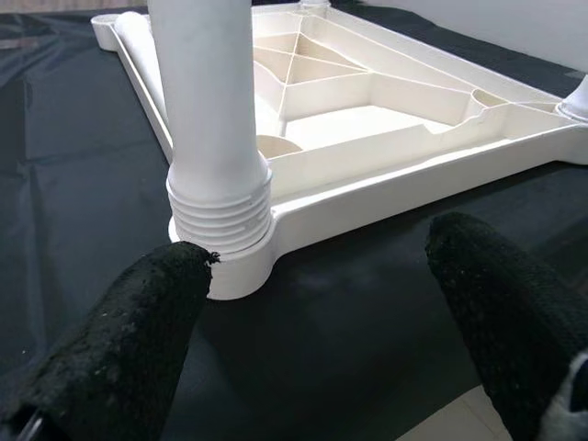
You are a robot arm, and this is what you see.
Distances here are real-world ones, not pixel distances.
The direct distance between pixel (x=558, y=255) and pixel (x=138, y=269) works out to 253 millimeters.
Out of pixel (x=451, y=296) and pixel (x=558, y=255), the one further from the camera is pixel (x=558, y=255).
From the camera's viewpoint, the farther of pixel (x=240, y=247) and pixel (x=338, y=176) is pixel (x=338, y=176).
The scene depth at pixel (x=138, y=269) is 75 millimeters.
Pixel (x=76, y=33) appears at a camera distance of 520 millimeters.
